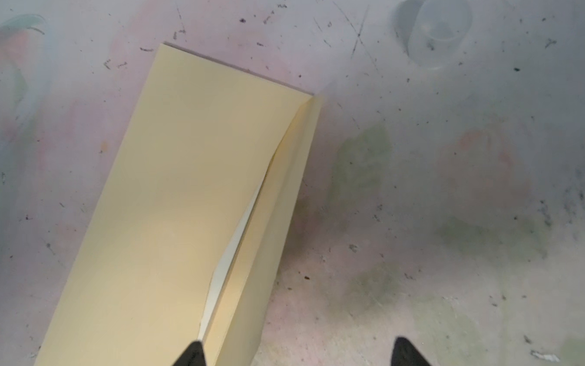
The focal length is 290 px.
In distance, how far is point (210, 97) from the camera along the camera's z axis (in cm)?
18.8

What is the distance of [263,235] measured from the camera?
0.559 ft

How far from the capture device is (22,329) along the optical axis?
0.640ft

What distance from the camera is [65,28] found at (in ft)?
0.720

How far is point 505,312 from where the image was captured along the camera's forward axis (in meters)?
0.143

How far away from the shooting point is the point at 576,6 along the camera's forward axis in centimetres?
15.4

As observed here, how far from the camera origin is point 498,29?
0.160 meters

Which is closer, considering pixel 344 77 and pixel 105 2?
pixel 344 77

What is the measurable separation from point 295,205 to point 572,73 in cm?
15.7

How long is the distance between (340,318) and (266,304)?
0.136ft

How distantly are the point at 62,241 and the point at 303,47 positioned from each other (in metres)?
0.198

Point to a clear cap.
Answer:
(433, 28)

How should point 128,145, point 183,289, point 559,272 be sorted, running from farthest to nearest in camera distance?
point 128,145
point 183,289
point 559,272

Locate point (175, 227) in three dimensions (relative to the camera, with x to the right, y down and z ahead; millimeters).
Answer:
(-72, 26, 182)

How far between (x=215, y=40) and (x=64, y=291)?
0.598 feet

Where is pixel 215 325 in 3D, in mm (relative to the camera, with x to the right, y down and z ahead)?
(-45, 77, 169)

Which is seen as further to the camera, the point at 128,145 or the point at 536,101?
the point at 128,145

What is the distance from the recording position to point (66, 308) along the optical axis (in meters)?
0.189
